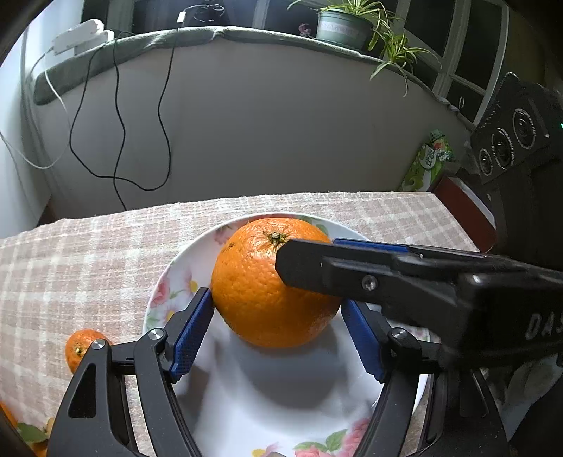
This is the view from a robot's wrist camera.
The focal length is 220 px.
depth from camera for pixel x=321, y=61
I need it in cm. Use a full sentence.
Looking through the camera, pixel x=321, y=61 is about 35.0 cm away.
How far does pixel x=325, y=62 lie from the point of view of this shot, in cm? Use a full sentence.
The depth of pixel x=325, y=62 is 35.3 cm.
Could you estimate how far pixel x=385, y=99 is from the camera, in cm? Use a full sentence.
Pixel x=385, y=99 appears at a camera distance of 45.5 cm.
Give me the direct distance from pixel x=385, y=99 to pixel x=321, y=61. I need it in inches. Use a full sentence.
The distance of pixel x=385, y=99 from pixel x=321, y=61 is about 8.9 in.
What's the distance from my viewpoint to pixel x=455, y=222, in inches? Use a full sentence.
The distance between the lens and pixel x=455, y=222 is 10.8 in.
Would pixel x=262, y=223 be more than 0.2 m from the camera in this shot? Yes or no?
No.
